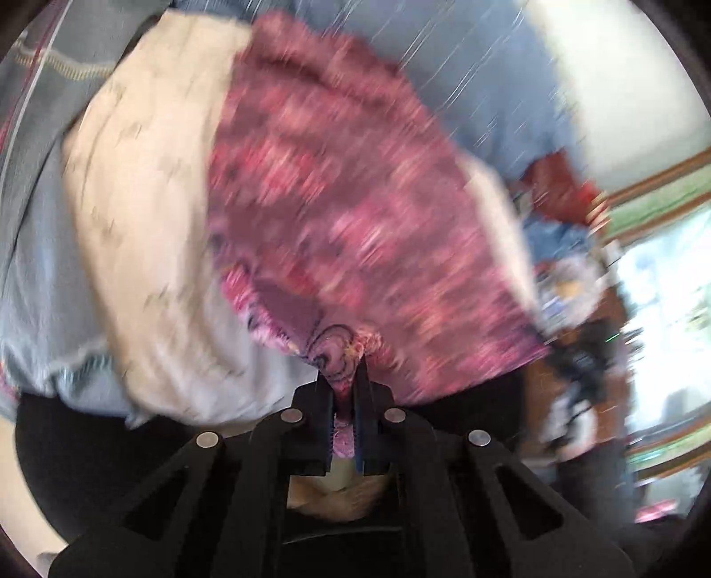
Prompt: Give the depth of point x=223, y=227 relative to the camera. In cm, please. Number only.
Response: 14.2

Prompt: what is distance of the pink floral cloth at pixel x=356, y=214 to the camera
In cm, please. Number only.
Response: 21.3

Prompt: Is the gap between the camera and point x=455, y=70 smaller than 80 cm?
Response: Yes

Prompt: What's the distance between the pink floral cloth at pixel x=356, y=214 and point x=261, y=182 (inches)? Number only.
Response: 3.1

